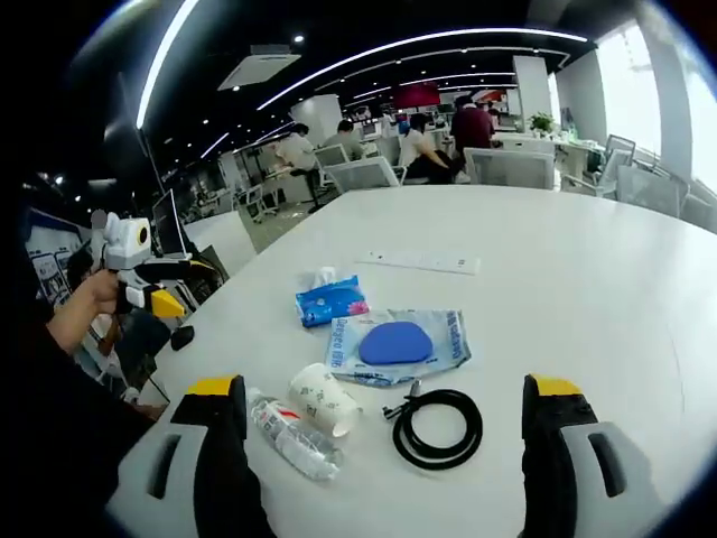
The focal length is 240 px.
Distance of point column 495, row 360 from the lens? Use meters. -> 0.305 m
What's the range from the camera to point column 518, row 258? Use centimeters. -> 47.7 cm
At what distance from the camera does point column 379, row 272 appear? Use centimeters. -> 55.6 cm
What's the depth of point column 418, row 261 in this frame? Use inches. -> 21.9 in
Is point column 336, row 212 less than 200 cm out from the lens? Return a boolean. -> true
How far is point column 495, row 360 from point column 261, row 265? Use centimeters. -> 74.9 cm
